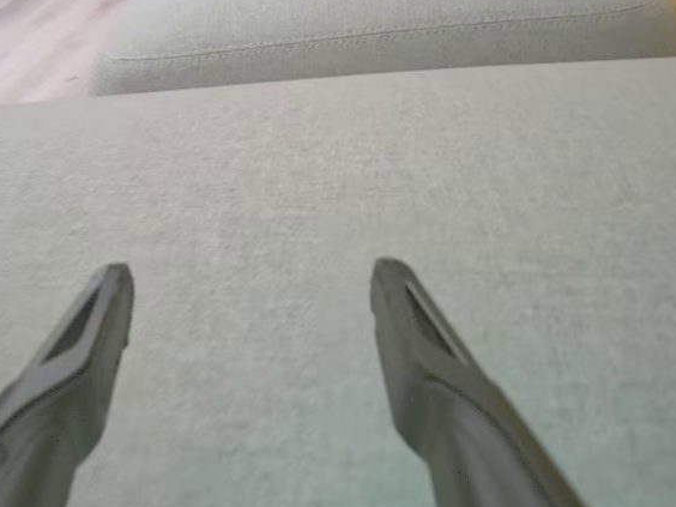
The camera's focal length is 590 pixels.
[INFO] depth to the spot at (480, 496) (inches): 3
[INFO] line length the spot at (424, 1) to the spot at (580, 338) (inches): 17
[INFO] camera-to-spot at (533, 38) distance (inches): 21
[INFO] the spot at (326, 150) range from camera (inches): 11
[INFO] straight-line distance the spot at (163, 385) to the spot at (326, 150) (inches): 6
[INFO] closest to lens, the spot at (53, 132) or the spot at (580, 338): spot at (580, 338)
